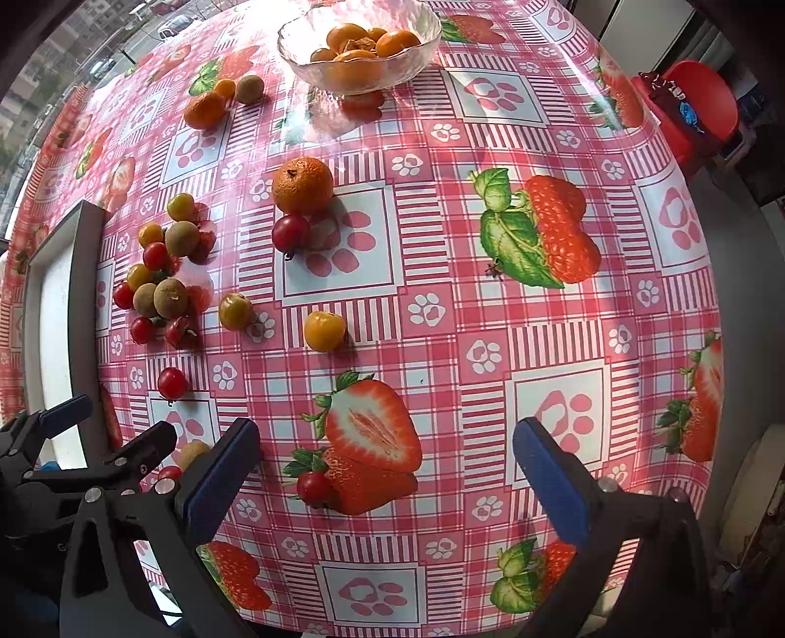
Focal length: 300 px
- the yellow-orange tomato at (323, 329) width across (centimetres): 2.2
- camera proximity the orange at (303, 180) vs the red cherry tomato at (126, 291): orange
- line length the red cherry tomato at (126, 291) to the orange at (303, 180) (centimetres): 16.2
